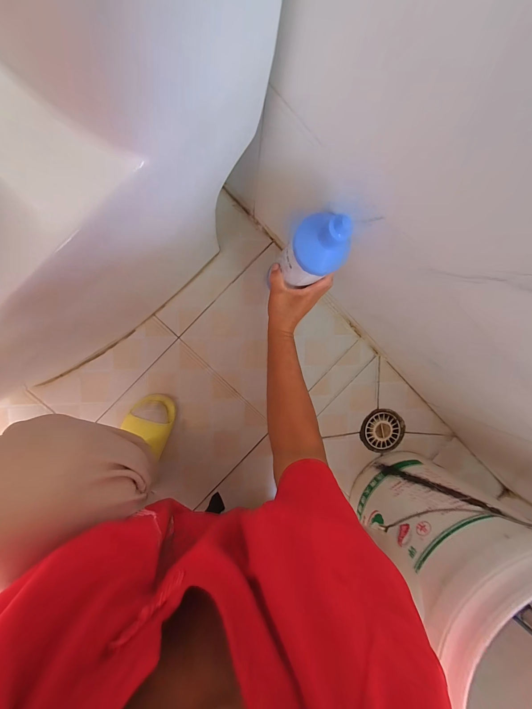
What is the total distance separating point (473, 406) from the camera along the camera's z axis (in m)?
0.549

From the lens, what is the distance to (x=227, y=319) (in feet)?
1.990

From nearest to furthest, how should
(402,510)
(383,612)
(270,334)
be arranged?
(383,612) → (270,334) → (402,510)

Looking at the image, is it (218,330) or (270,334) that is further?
(218,330)

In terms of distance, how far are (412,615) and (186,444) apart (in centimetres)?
50.4

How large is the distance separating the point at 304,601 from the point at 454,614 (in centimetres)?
29.2

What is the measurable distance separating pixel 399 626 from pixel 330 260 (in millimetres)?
352

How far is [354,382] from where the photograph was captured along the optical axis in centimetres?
65.3

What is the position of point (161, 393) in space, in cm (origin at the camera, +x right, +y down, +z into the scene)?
(-23.5, 8.8, 60.2)

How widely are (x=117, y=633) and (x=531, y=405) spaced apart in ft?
1.933

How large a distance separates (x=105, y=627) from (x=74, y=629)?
0.079ft

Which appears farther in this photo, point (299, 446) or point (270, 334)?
point (270, 334)

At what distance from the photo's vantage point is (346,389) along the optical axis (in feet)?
2.132

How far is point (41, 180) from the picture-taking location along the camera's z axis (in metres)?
0.198

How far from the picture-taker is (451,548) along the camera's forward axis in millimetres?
395

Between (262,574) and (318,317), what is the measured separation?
0.497 metres

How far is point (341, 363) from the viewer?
0.639 m

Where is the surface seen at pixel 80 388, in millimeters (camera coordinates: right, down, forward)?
(-405, 73, 588)

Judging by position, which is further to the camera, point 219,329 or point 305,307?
point 219,329

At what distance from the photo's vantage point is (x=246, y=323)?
1.998 feet

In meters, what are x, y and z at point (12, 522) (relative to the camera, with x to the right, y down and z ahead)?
(-0.195, 0.130, 0.208)

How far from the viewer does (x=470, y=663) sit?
312 mm

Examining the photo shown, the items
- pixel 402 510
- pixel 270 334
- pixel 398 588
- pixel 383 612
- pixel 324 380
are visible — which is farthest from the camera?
pixel 324 380
